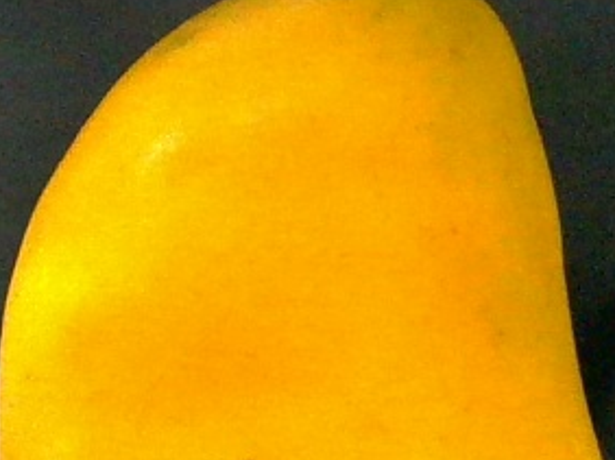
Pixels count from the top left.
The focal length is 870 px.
1. For this image, determine the depth of the point at column 275, row 291. Give it in cm. Return JSON.
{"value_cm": 6.8}
2. distance camera the point at column 424, row 317
Give it in cm. Return JSON.
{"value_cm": 6.8}
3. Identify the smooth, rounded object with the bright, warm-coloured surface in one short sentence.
It looks like a ripe mango.
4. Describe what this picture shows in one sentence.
A close-up of a smooth yellow-orange object that looks like a ripe mango fills most of the view against a plain dark grey background.
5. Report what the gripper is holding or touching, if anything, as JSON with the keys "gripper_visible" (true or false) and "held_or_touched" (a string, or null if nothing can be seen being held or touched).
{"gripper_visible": false, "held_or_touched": null}
